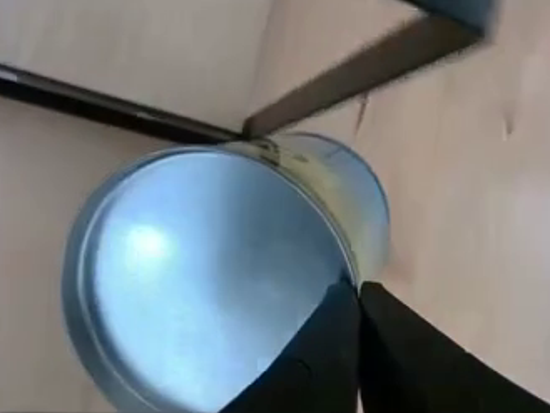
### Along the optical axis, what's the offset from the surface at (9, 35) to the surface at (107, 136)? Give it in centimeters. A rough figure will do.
The range offset of the surface at (107, 136) beyond the surface at (9, 35) is 5 centimeters.

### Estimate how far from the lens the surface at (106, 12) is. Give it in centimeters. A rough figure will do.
Seen from the camera, the surface at (106, 12) lies at a depth of 20 centimeters.

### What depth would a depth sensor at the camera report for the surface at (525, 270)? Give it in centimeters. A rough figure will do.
The surface at (525, 270) is at a depth of 31 centimeters.

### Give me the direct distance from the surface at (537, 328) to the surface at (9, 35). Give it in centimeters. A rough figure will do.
Measured in 3D, the distance from the surface at (537, 328) to the surface at (9, 35) is 31 centimeters.

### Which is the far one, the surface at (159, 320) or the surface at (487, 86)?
Of the surface at (159, 320) and the surface at (487, 86), the more distant from the viewpoint is the surface at (487, 86).

